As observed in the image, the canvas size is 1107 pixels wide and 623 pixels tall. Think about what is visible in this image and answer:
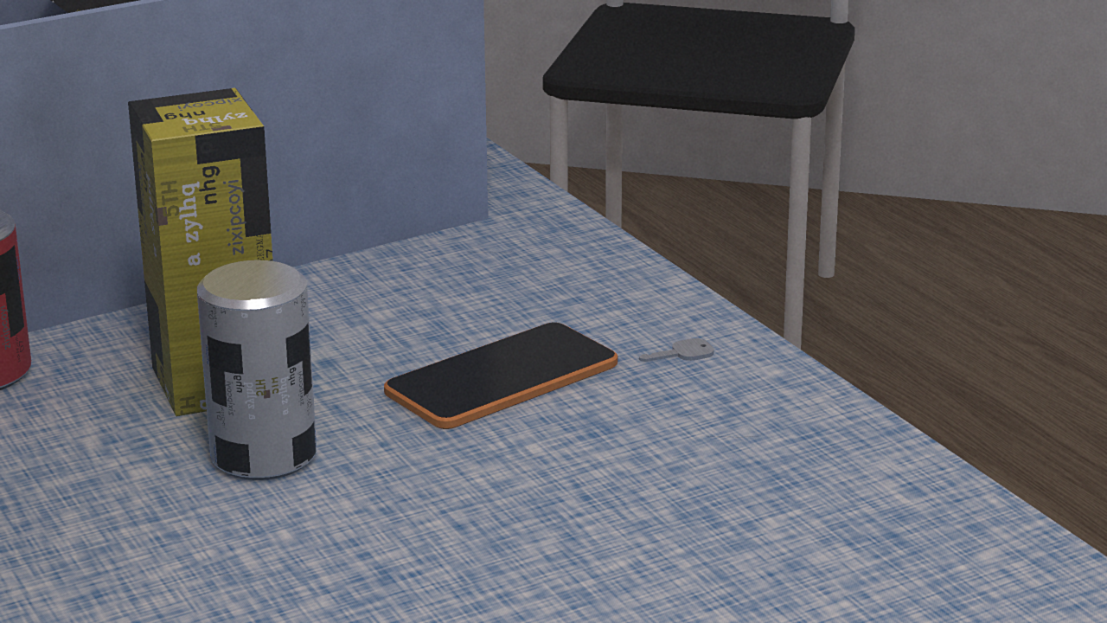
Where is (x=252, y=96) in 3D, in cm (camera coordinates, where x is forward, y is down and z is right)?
(160.6, -15.3, -21.3)

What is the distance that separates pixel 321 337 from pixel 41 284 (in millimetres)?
198

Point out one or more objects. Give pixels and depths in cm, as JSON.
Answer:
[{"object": "can", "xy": [257, 369], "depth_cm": 135.2}, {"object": "phone", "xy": [499, 375], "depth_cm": 149.7}]

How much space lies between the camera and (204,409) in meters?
1.469

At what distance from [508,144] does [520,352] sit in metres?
2.906

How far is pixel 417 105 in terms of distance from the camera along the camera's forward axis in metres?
1.683

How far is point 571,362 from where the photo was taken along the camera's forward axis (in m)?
1.513

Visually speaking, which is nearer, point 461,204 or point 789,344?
point 789,344

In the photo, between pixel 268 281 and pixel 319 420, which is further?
pixel 319 420

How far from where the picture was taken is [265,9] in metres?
1.586

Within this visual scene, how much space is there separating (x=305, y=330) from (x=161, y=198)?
0.419 ft

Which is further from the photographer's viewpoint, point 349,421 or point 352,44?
point 352,44

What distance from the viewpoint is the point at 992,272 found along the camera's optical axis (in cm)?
393.4

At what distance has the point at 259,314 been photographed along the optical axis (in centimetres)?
133.7

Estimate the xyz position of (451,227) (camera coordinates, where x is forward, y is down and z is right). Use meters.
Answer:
(1.741, -0.065, -0.078)

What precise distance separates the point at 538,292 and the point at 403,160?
0.155 meters

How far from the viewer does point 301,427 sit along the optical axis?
1.384 meters

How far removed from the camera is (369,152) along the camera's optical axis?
1676mm
